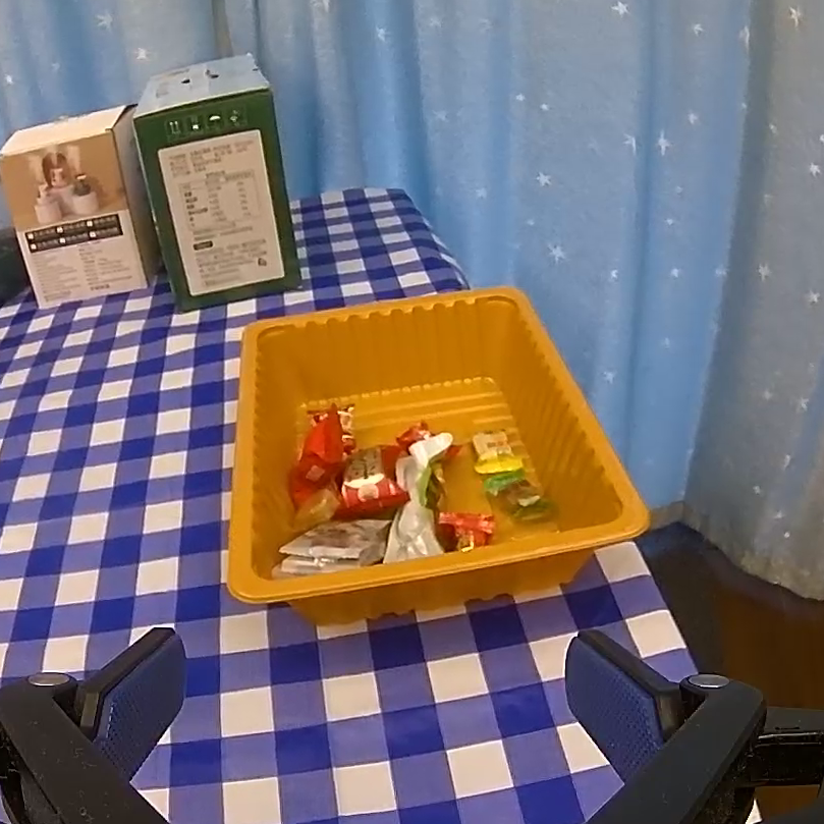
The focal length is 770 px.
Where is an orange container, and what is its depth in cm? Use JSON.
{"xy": [465, 364], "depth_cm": 58.0}
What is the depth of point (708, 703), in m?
0.084
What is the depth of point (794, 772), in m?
0.081
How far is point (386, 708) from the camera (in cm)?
37.6
